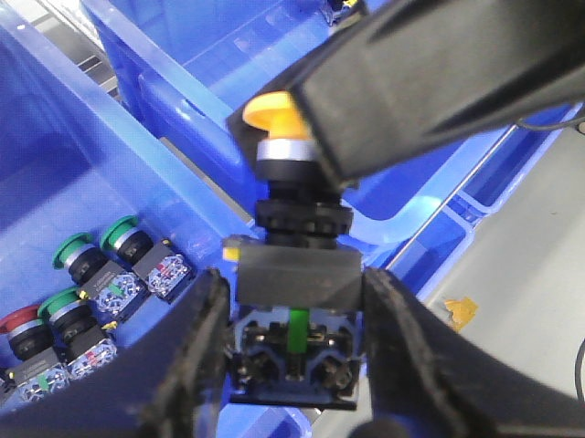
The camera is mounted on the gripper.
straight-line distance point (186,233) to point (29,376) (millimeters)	159
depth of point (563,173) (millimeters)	1467
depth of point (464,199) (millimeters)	938
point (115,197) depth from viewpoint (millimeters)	429
